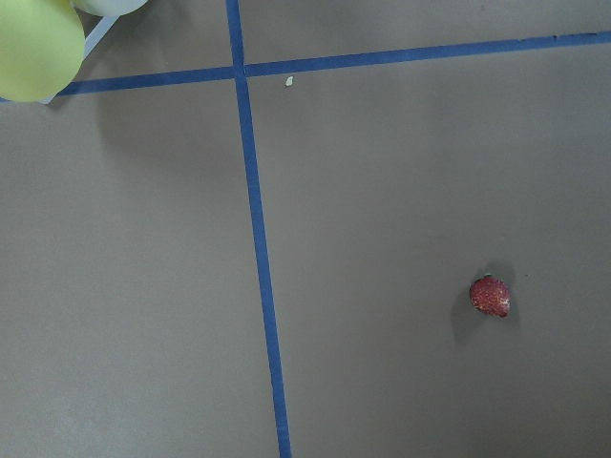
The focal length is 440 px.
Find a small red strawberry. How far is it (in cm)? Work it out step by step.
Location: (489, 293)
Edge pixels: (483, 311), (499, 281)
Size in pixels = sqrt((499 - 483)^2 + (311 - 281)^2) = 34 px
Actual size: about 2.8 cm
Depth = focal length * actual size / size in pixels = 440 * 2.8 / 34 = 36.2 cm
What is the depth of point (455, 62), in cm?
36.8
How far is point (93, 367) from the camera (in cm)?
36.6
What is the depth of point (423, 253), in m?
0.375
